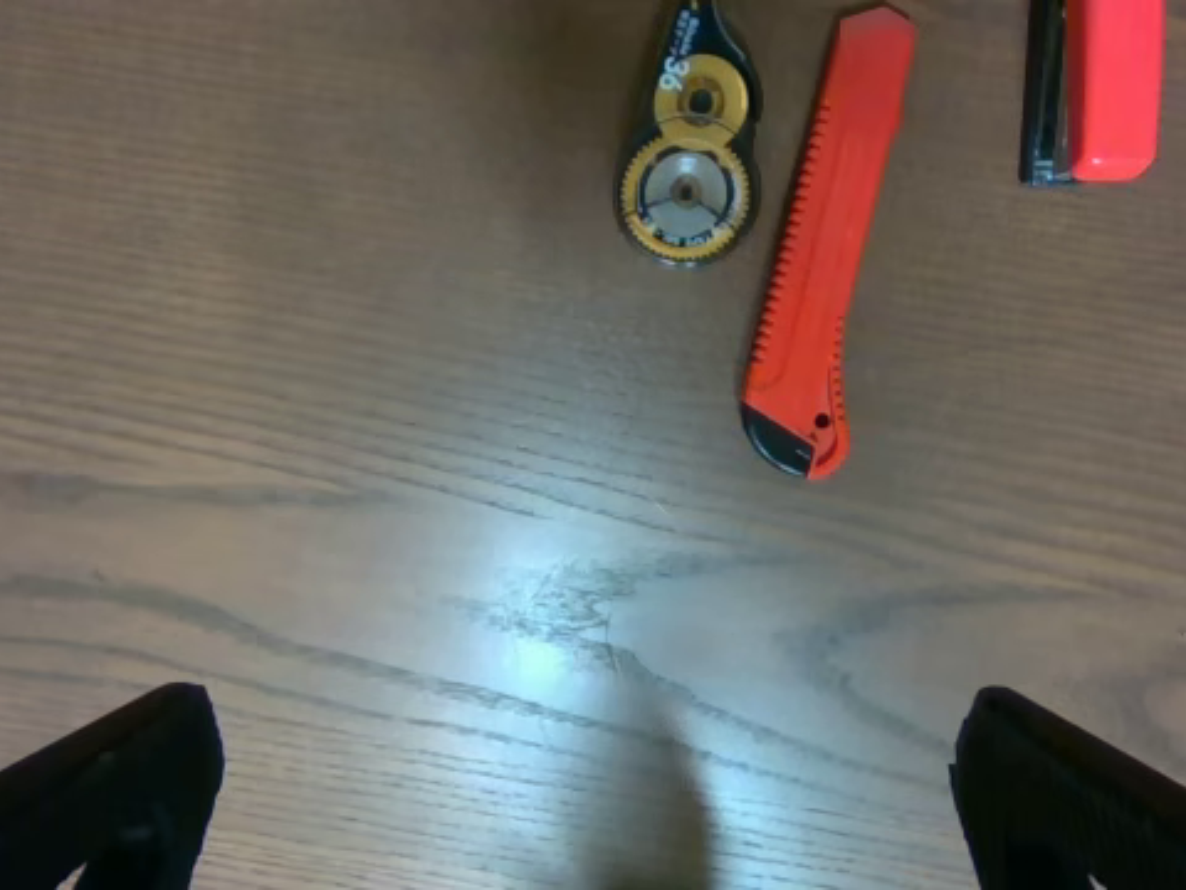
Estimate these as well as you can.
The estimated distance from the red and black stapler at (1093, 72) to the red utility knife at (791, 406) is 12cm.
